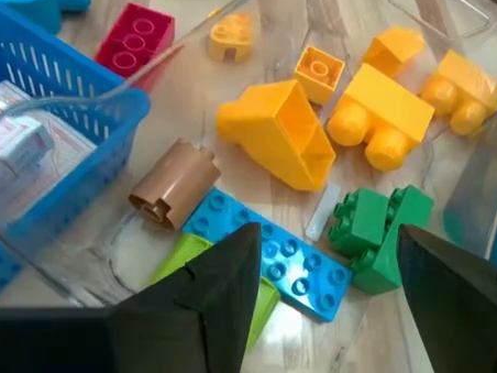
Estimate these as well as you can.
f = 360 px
Operator: Find the gripper displacement, left-right and up-down in the camera view, that aligns it with the blue plate brick @ (274,255).
Robot: Correction is 2.4 cm to the left and 5.5 cm down.
Operator: Which direction and how far sideways to align the fingertips with the green brick @ (377,232)?
Robot: It's 3.5 cm to the right.
Operator: How far forward, along the gripper's axis, is the green brick @ (377,232) from the tips of the jaws?
Robot: 8.4 cm in the pointing direction.
Operator: How far ahead along the tool axis is the blue plate brick @ (274,255) from the TCP?
Robot: The blue plate brick @ (274,255) is 7.7 cm ahead.
